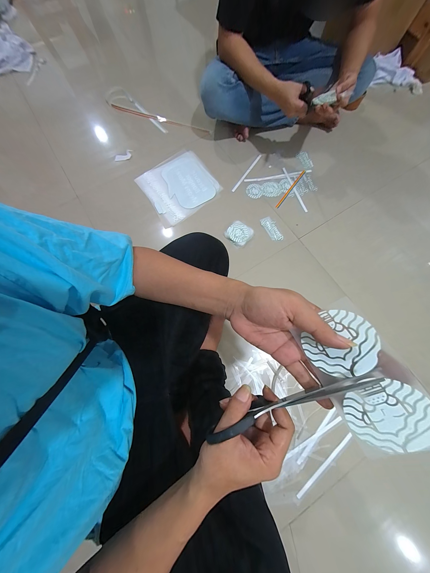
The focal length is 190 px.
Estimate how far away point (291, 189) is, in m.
0.744
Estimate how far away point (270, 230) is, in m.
0.696
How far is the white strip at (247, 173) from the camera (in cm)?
77.1
